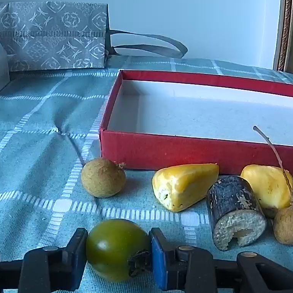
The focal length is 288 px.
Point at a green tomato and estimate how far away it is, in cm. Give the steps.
Pixel: (117, 249)
Edges: (101, 277), (129, 221)
Apparent span = sqrt((129 - 101)^2 + (277 - 221)^2) = 63 px
Physical span ≈ 3.1 cm
Depth = focal length * physical span / apparent span = 288 * 3.1 / 63 = 14.2 cm
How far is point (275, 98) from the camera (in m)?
0.36
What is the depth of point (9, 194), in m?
0.21
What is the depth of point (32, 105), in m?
0.36
